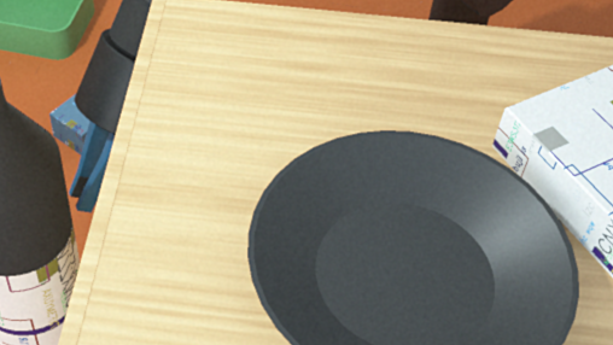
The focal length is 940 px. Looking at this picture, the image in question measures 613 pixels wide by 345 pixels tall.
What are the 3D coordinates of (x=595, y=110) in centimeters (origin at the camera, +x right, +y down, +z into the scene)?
(15.0, -3.3, 50.3)

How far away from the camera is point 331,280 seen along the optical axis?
0.454 m

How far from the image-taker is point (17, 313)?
71.0cm

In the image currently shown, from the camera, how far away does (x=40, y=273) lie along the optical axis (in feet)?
2.236

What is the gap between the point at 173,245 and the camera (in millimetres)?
463

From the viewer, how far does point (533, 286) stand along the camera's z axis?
1.481ft

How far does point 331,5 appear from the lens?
1.129 meters

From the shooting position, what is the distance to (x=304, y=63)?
554 mm

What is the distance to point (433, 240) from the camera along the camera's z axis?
1.556 feet

